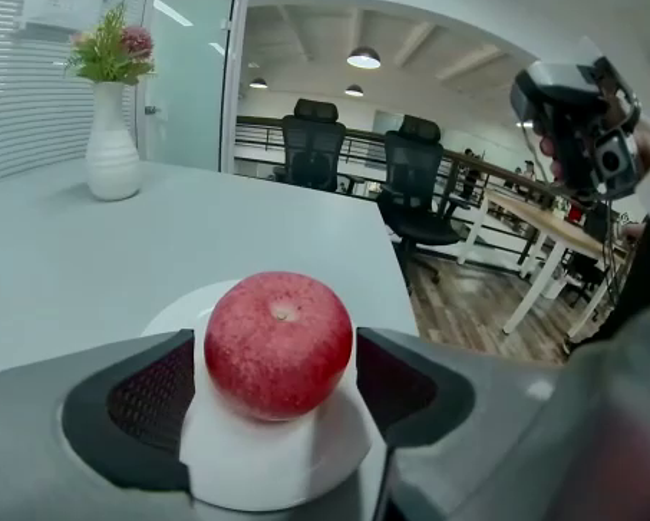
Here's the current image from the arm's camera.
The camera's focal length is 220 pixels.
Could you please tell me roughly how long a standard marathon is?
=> A standard marathon is about 42.2 kilometres long.
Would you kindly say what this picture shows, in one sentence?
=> It shows a gripper's view of a round red fruit between its jaws on a pale table, with an office-like room behind.
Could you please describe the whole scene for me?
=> The gripper's jaws are on either side of a piece of red fruit above a white plate on a pale table, with a white vase of flowers further back. Behind the table is an office-like space with dark swivel chairs, a railing, a wooden-topped table and hanging lamps. On the right, a hand holds up a dark device with cables.
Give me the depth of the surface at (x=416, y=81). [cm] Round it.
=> 348
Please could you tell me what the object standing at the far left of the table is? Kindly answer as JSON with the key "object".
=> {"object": "white vase with flowers"}
